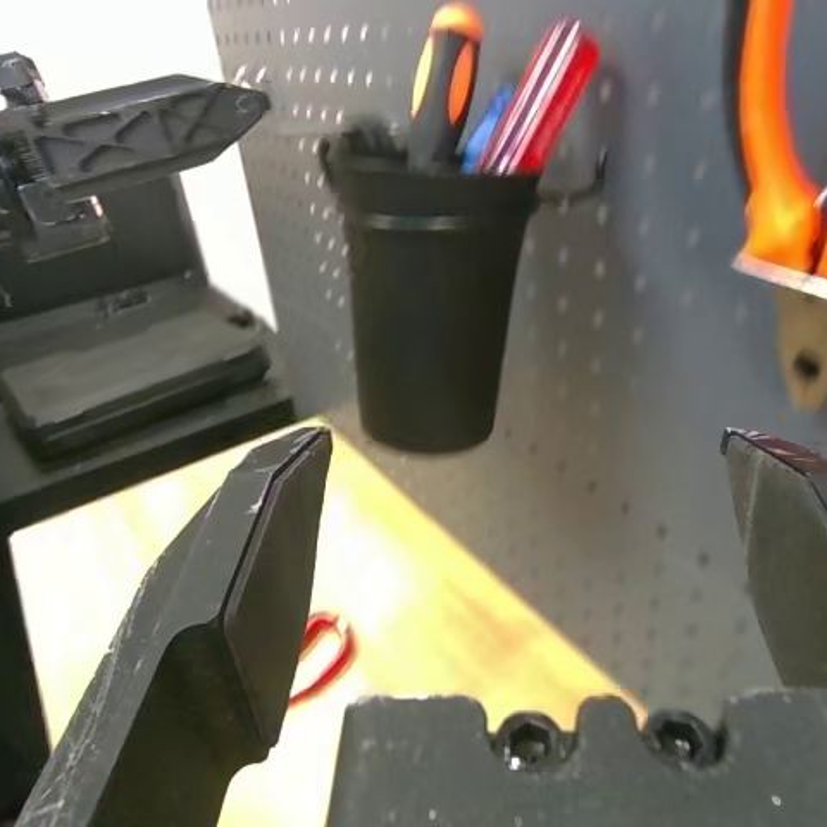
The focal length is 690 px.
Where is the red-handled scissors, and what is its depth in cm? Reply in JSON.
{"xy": [323, 621], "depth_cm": 47.6}
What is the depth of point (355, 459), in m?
0.662
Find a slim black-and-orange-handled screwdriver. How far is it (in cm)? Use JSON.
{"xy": [441, 85], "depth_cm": 28.4}
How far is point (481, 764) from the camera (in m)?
0.057
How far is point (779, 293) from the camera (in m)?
0.219
